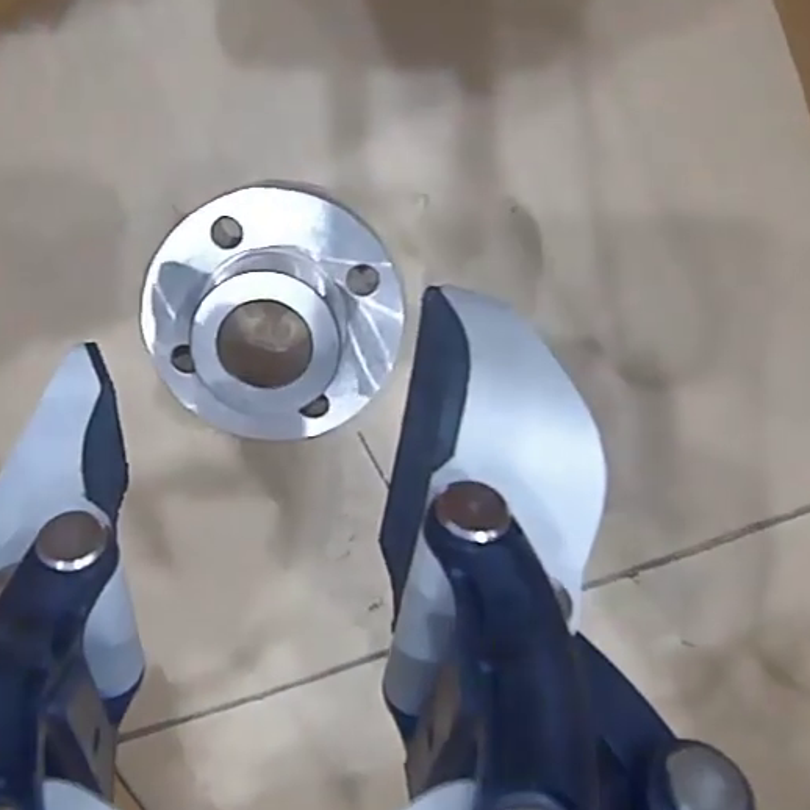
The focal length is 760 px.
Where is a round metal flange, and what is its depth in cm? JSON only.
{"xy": [268, 333], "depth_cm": 16.0}
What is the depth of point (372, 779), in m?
0.213
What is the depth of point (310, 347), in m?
0.160
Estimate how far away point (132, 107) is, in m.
0.161
